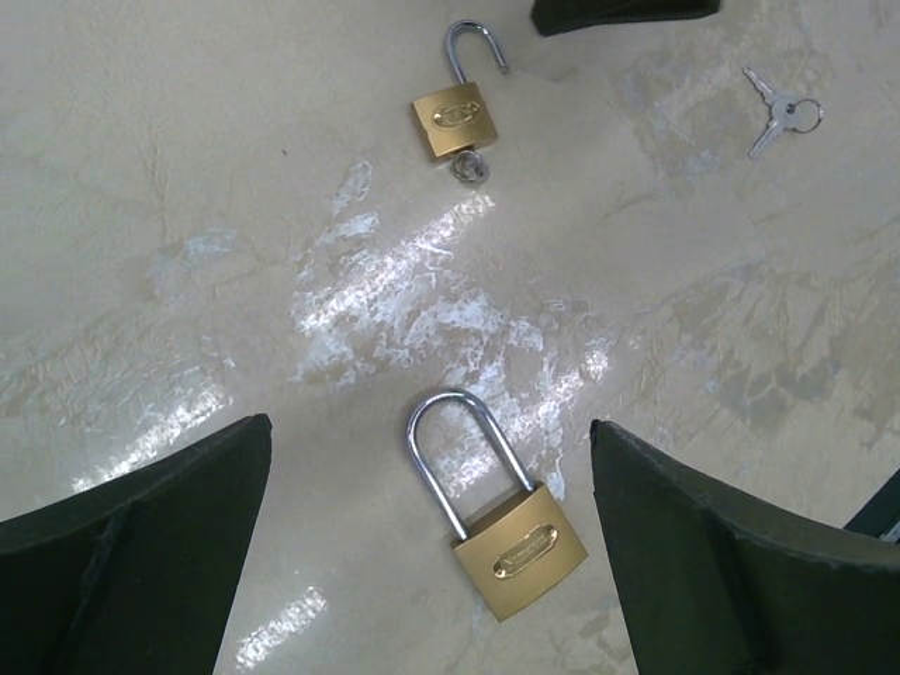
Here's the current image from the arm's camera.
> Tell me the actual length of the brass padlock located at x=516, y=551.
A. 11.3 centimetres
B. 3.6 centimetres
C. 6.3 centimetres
A
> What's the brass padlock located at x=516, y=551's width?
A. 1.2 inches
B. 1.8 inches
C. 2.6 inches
B
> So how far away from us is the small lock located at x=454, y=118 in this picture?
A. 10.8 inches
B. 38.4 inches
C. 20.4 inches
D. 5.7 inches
A
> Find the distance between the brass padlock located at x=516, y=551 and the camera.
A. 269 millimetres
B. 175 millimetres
A
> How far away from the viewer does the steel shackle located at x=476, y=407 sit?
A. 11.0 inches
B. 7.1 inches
A
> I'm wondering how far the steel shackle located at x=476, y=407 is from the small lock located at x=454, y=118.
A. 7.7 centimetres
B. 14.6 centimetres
B
